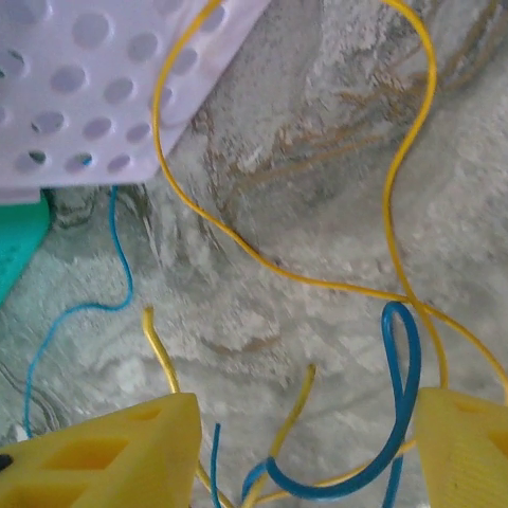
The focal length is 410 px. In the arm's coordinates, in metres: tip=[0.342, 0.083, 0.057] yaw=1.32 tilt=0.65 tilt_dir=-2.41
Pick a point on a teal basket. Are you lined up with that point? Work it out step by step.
Teal basket: at (1, 235)
Going straight down, the gripper lands at: (380, 354)
Offset right in the image ≈ -0.165 m
Offset up in the image ≈ 0.037 m
Image right, in the arm's axes = (cos(yaw), sin(yaw)) = (cos(1.32), sin(1.32)) = (0.248, 0.969)
Image up, in the arm's axes = (-sin(yaw), cos(yaw)) = (-0.969, 0.248)
Move = offset right × image right + offset up × image up = -0.165 × (0.248, 0.969) + 0.037 × (-0.969, 0.248) = (-0.077, -0.151) m
Target = tip + move = (0.342, 0.083) + (-0.077, -0.151) = (0.265, -0.068) m
Length of the move = √((-0.077)² + (-0.151)²) = 0.169 m
Lined up (within 0.02 m)? 0.169 ≥ 0.02, so no
